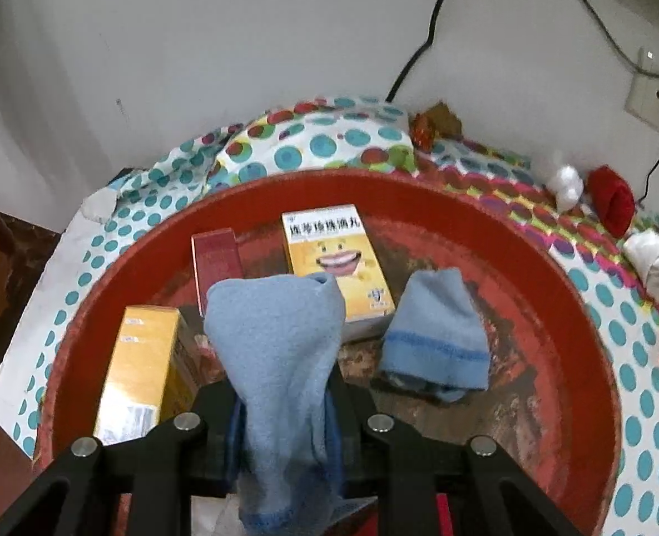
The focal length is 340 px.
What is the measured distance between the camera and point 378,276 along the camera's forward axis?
196 millimetres

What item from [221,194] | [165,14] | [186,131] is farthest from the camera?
[186,131]

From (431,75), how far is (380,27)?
0.256 ft

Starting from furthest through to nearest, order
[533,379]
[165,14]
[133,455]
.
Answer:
[165,14] → [533,379] → [133,455]

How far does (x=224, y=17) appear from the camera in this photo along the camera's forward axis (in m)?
0.327

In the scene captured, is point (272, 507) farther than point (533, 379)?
No

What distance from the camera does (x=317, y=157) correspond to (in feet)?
0.979

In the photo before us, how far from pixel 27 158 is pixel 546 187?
45.65 inches

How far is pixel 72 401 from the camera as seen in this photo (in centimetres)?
13.4

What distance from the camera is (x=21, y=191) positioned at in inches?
31.55

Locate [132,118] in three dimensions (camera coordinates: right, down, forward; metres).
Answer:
(-0.335, -0.265, 0.484)

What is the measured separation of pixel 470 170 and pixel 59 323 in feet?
1.756

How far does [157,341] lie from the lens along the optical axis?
0.458 feet

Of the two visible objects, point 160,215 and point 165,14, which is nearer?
point 165,14

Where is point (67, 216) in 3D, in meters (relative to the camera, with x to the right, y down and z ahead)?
(-0.804, -0.160, 0.823)

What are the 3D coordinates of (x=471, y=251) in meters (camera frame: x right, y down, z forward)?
(0.110, -0.012, 0.248)

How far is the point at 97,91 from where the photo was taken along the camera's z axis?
0.447 meters

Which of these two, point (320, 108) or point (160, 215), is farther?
point (160, 215)

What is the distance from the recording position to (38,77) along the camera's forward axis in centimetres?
43.1

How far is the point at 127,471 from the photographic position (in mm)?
56

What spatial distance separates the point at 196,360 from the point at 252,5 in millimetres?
388

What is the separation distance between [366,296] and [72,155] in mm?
783

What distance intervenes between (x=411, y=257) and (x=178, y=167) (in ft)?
1.237
